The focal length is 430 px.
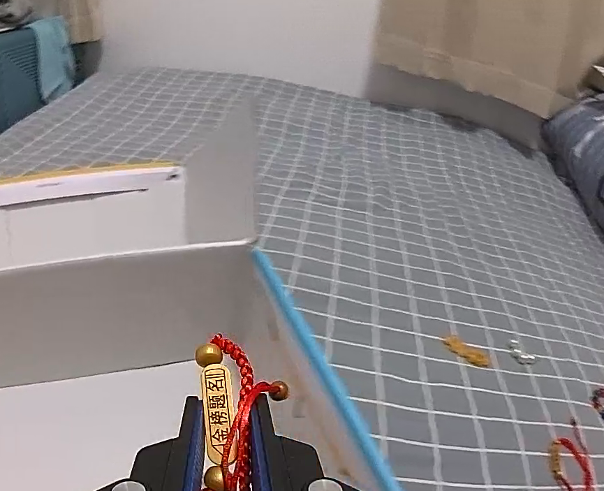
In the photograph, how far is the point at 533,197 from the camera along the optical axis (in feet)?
3.214

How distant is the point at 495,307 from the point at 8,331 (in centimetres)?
56.2

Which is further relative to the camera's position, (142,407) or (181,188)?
(181,188)

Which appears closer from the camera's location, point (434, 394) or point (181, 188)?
point (434, 394)

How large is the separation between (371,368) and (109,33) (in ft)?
4.201

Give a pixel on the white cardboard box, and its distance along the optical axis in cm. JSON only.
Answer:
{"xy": [32, 327], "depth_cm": 26.4}

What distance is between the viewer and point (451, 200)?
85.8cm

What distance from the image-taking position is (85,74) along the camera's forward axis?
1205 millimetres

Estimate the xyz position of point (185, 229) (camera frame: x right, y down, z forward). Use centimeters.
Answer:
(-14.2, -2.1, 51.6)

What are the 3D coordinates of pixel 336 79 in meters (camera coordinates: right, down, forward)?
(0.115, -0.494, 1.213)

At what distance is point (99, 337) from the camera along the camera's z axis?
11.70 inches

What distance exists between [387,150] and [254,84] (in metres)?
0.430

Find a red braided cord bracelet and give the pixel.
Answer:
[238, 466]

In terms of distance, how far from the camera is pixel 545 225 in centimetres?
87.8

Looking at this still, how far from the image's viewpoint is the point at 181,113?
3.200ft

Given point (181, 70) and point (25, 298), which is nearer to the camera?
point (25, 298)

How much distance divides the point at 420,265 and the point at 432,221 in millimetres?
180

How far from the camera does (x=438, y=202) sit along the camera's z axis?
2.718ft

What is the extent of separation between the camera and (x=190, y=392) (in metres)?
0.326
